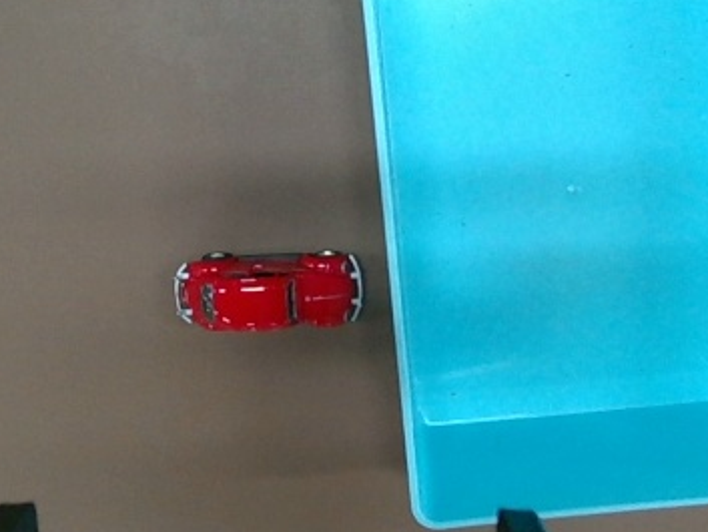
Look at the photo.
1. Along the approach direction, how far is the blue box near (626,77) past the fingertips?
0.311 metres.
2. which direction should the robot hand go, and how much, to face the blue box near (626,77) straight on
Right by 0.193 metres, up by 0.125 metres.
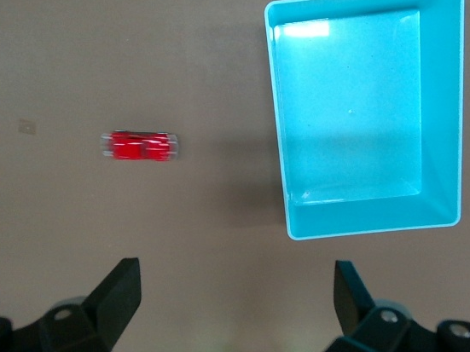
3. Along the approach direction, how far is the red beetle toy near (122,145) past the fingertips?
0.374 metres.
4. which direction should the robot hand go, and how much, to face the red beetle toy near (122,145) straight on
Left by 0.211 metres, up by 0.023 metres.
